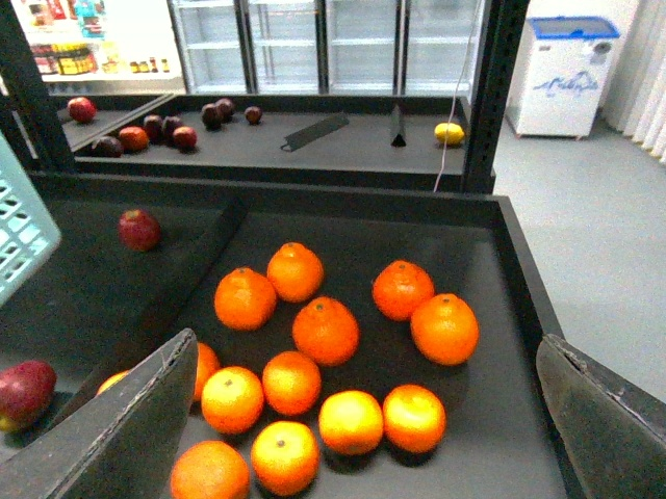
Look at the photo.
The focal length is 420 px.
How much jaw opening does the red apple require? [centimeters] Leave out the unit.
8.4
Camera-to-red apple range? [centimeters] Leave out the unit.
87.4
